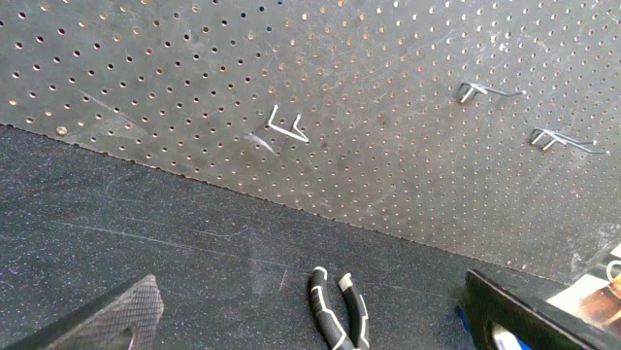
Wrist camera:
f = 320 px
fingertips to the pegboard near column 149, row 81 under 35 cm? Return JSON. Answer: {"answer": true}
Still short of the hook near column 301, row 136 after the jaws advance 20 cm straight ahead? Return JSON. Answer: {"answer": true}
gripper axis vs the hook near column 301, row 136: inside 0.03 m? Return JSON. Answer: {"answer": false}
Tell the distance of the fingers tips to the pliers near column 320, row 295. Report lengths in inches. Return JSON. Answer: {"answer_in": 8.3}
